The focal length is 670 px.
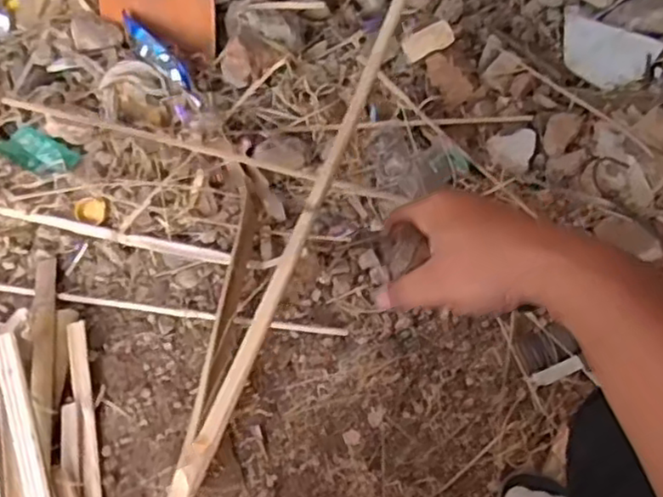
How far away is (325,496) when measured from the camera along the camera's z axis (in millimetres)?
788

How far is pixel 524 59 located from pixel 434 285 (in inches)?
29.14

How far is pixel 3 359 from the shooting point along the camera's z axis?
83.5 cm

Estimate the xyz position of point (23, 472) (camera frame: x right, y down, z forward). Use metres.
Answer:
(-0.342, 0.254, 0.790)

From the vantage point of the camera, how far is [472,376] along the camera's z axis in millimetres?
836

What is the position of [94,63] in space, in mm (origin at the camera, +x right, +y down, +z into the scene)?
(-345, -273, 1054)

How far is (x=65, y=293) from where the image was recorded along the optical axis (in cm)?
94.6

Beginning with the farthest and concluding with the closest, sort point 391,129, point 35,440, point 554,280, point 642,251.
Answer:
point 391,129, point 642,251, point 35,440, point 554,280

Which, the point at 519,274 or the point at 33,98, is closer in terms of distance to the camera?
the point at 519,274

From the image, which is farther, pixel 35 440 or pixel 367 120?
pixel 367 120

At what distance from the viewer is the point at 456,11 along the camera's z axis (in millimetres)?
1100

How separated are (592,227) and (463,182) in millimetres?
196

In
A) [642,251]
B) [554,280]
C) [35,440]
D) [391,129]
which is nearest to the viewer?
[554,280]

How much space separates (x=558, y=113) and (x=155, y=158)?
590 millimetres

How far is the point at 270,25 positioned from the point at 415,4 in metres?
0.255

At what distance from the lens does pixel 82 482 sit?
2.643 ft

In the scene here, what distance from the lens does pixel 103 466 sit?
820mm

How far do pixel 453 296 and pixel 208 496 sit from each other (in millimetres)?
507

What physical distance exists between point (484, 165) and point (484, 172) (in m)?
0.010

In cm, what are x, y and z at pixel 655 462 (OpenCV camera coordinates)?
(17.1, 11.3, 32.9)

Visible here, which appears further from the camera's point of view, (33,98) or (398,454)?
(33,98)

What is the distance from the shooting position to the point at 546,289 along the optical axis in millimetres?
361

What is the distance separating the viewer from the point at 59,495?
2.591 feet
